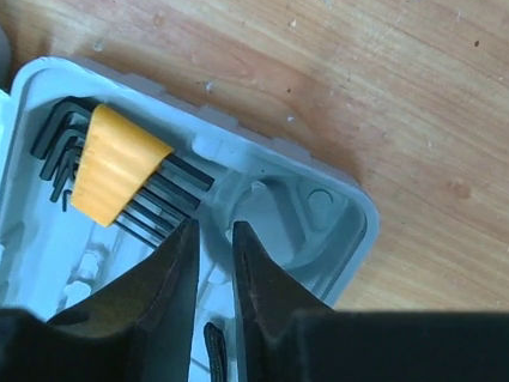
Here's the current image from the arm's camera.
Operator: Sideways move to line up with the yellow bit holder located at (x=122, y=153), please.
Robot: It's 0.029 m left.
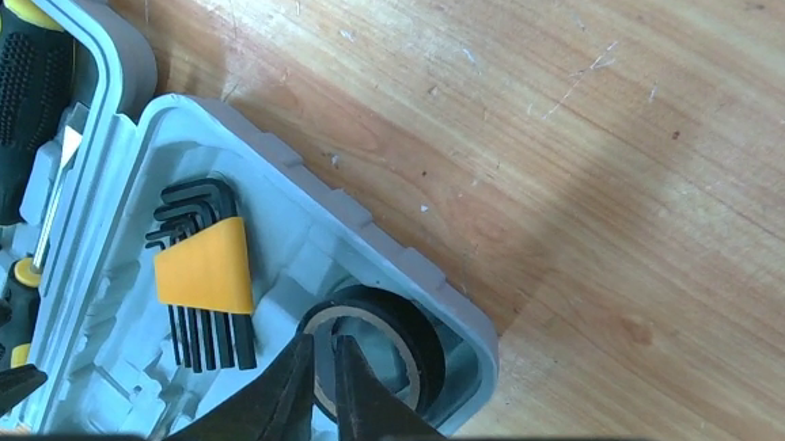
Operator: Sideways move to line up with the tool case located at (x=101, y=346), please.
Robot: It's 0.095 m left.
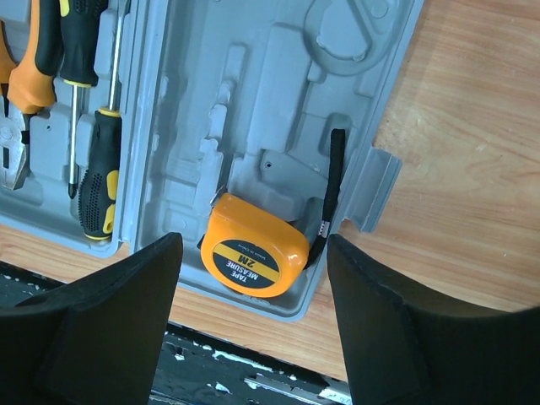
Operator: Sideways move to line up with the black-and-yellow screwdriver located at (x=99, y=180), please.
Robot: It's 0.095 m left.
